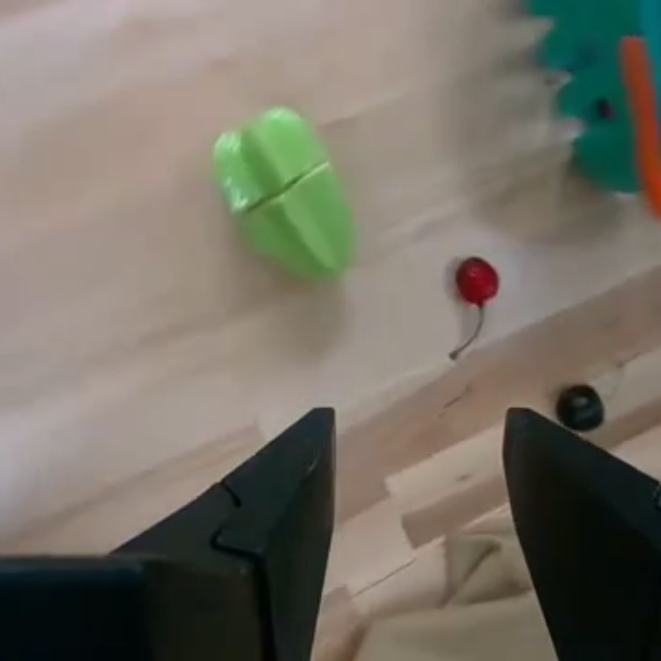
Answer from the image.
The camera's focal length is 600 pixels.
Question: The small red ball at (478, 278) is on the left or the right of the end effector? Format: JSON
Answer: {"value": "right"}

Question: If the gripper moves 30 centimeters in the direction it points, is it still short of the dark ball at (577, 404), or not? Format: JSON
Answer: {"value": false}

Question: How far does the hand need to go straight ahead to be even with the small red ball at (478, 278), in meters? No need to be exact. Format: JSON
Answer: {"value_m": 0.20}

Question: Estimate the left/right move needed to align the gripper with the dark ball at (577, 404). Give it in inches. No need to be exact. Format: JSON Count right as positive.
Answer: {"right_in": 4}

